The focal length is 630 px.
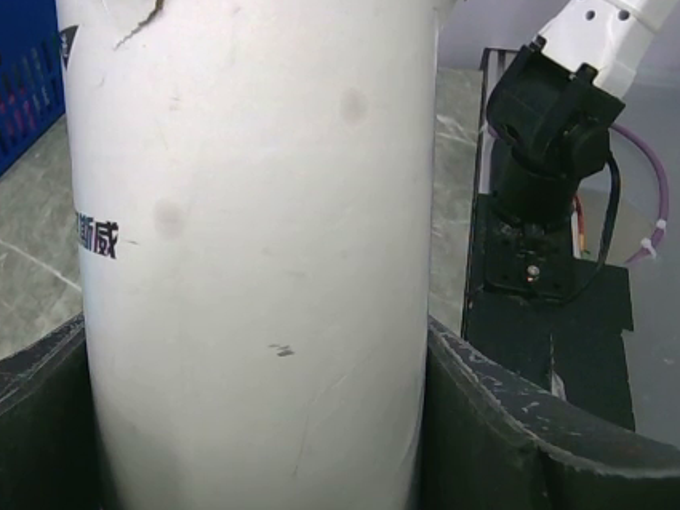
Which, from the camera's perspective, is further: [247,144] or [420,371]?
[420,371]

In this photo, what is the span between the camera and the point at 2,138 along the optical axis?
1.882ft

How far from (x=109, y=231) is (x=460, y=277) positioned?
1.481 feet

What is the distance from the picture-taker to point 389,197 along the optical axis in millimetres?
92

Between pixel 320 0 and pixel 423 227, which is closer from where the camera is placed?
pixel 320 0

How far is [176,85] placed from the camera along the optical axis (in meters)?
0.081

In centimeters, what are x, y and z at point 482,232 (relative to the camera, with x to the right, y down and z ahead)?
(12.2, -2.0, 55.2)

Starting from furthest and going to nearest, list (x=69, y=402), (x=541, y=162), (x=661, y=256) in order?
(x=661, y=256) > (x=541, y=162) > (x=69, y=402)

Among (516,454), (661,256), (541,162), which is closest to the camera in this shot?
(516,454)

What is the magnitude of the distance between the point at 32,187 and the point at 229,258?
571 mm

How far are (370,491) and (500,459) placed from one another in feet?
0.089

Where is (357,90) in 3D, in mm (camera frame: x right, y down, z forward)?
(2, -22, 85)

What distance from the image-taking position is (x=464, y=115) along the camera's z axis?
2.247 ft

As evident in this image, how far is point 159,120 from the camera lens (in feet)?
0.270

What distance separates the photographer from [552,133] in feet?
1.486

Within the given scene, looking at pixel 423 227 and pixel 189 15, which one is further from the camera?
pixel 423 227

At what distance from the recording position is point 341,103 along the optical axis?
8.4 centimetres

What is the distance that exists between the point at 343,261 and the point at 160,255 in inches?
1.01

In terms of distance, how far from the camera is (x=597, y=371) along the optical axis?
459 mm

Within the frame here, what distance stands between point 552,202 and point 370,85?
1.541ft

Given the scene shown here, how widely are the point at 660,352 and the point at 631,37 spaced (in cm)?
22.5

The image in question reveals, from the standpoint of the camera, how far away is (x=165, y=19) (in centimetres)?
7.9

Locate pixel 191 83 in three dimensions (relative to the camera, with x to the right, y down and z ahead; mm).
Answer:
(-19, -22, 80)
